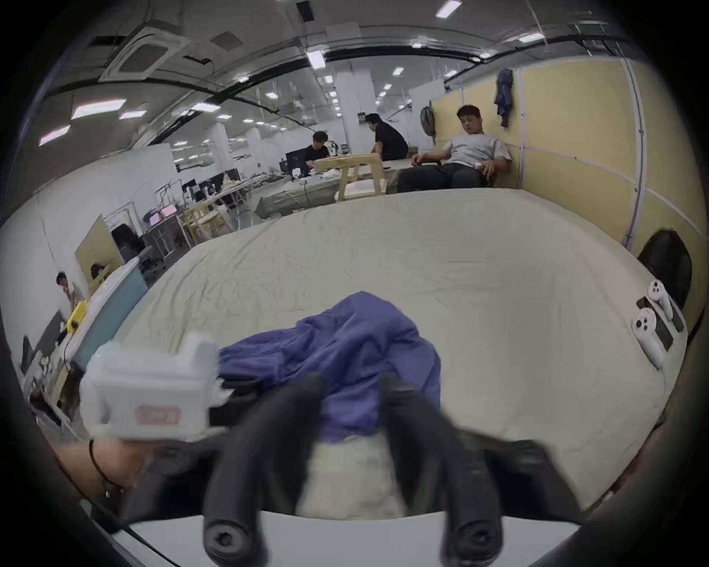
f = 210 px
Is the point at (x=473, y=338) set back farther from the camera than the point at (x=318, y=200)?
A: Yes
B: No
B
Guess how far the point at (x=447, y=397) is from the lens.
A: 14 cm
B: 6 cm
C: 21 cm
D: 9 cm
C
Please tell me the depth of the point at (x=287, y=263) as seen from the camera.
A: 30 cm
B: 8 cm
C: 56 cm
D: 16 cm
C
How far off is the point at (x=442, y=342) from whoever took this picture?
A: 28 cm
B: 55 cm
A
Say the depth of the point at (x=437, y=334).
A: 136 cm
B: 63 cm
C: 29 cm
C
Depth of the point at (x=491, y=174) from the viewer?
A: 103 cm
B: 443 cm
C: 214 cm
A
